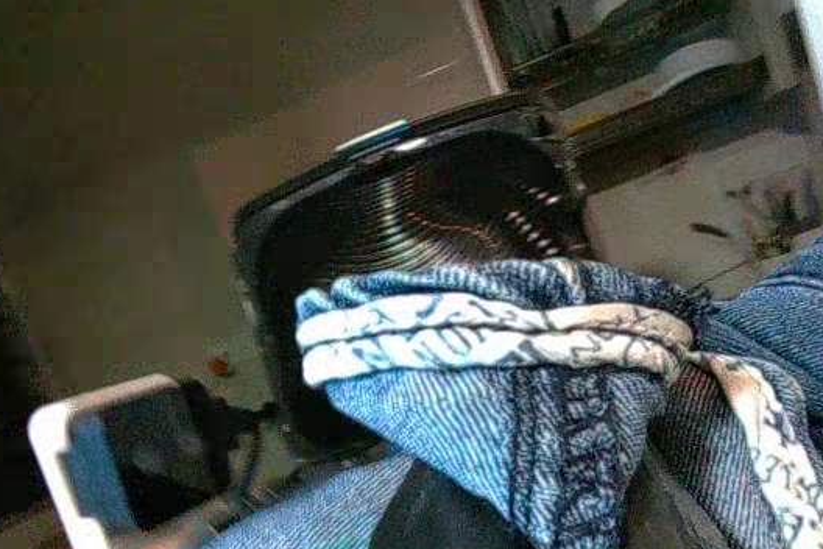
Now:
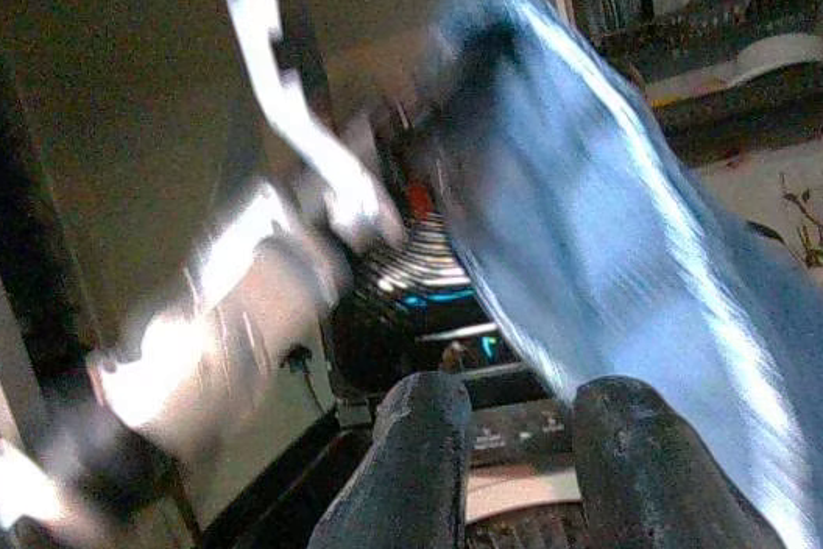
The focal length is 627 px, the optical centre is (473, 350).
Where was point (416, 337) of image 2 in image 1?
hidden
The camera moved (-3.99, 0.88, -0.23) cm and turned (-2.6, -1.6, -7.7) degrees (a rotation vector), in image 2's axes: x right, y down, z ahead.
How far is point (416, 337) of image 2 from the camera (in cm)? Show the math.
Same point in image 1: hidden, so can't triangulate
Estimated depth ≈ 88.3 cm
